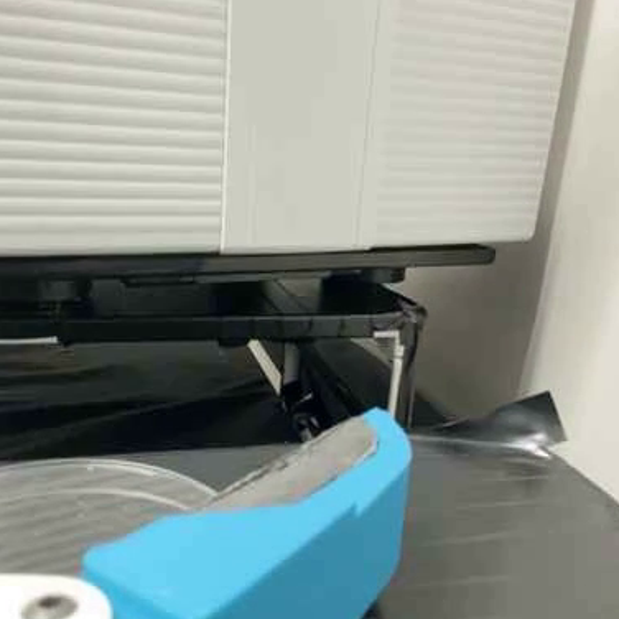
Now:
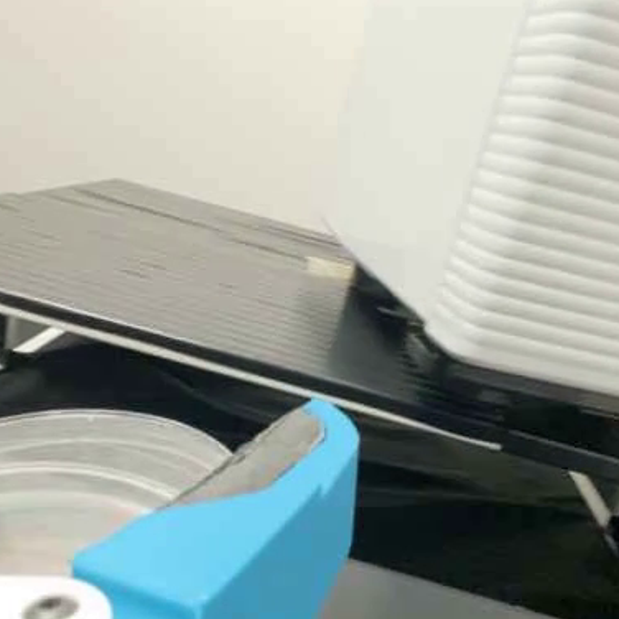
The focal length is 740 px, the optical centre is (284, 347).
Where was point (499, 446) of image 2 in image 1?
[56, 338]
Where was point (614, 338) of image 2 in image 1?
[82, 196]
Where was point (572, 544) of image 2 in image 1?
[253, 421]
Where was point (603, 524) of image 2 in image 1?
[279, 394]
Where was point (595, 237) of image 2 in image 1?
[17, 98]
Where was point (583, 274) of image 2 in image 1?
[21, 137]
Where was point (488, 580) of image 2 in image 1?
hidden
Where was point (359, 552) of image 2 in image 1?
hidden
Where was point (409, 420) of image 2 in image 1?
out of view
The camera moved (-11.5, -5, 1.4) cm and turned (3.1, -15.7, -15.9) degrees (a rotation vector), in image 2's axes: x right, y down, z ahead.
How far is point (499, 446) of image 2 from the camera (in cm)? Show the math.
Match in image 1: (56, 338)
Lens distortion: small
With the camera's turn undone = (56, 338) rotated by (-3.1, 15.7, 15.9) degrees = (268, 345)
Disparity in x = 268 - 499 = -231 px
Pixels from centre = 268 - 284 = -16 px
Depth = (focal length * move right - pixels from centre * move ahead) / disparity = (740 * (-11.5) - (-16) * 1.4) / (-231) = (-8510 - (-22.4)) / (-231) = -8487.6 / (-231) = 36.7 cm
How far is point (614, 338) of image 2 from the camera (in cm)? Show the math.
Match in image 1: (82, 196)
Lens distortion: small
With the camera's turn undone = (82, 196) rotated by (-3.1, 15.7, 15.9) degrees = (329, 221)
Disparity in x = 329 - 614 = -285 px
Pixels from centre = 329 - 284 = 45 px
Depth = (focal length * move right - pixels from centre * move ahead) / disparity = (740 * (-11.5) - 45 * 1.4) / (-285) = (-8510 - 63) / (-285) = -8573 / (-285) = 30.1 cm
